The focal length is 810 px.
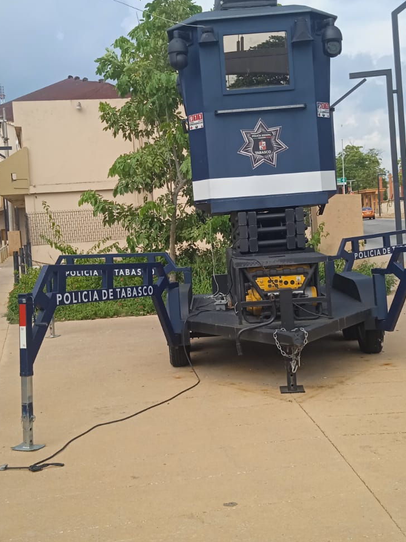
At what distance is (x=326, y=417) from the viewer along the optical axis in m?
7.43

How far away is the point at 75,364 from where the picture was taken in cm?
1085

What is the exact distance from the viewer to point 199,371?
9860 millimetres

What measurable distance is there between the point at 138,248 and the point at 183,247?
1.09 m

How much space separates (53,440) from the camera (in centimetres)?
734

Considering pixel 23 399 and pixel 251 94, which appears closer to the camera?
pixel 23 399

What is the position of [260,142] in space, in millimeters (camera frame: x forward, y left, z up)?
(9320, -657, 1474)

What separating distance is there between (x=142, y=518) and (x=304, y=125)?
5376mm

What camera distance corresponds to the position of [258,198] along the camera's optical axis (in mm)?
9337

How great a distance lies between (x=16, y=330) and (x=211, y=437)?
8.33 meters

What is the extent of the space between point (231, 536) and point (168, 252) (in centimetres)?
1170

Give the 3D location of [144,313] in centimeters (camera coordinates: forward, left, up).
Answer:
(1540, 109, -79)

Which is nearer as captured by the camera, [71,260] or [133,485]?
[133,485]

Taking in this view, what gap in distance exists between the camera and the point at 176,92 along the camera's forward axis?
15532 mm

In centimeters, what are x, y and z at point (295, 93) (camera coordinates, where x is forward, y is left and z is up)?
(926, -106, 203)

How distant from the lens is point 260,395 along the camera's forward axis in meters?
8.46

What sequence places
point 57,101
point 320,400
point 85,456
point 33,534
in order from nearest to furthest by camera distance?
point 33,534
point 85,456
point 320,400
point 57,101

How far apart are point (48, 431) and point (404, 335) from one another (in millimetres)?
5640

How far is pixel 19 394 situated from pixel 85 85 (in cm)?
3796

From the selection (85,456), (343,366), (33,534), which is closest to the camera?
(33,534)

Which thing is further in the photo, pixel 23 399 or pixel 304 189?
pixel 304 189

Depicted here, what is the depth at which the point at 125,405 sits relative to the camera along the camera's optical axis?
846 cm

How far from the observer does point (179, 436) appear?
7173mm
